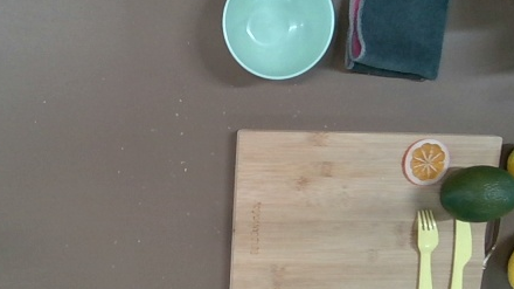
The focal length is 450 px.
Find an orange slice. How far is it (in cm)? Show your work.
Location: (426, 160)
Opposite edges: (402, 162), (449, 162)
Span in the image = 449 - 402 = 47 px
Real span ≈ 5.9 cm
Depth = focal length · real span / span in the image = 450 · 5.9 / 47 = 56.5 cm
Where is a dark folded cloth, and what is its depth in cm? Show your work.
Location: (401, 12)
Opposite edges: (348, 5), (446, 21)
Span in the image = √((446 - 348)² + (21 - 5)²) = 99 px
Real span ≈ 12.1 cm
Depth = focal length · real span / span in the image = 450 · 12.1 / 99 = 55.0 cm
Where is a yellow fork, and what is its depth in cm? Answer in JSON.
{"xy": [426, 265], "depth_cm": 57.7}
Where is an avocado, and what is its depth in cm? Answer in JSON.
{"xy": [481, 194], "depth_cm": 50.9}
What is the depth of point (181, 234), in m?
0.572
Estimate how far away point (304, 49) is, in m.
0.509
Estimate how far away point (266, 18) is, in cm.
51.9
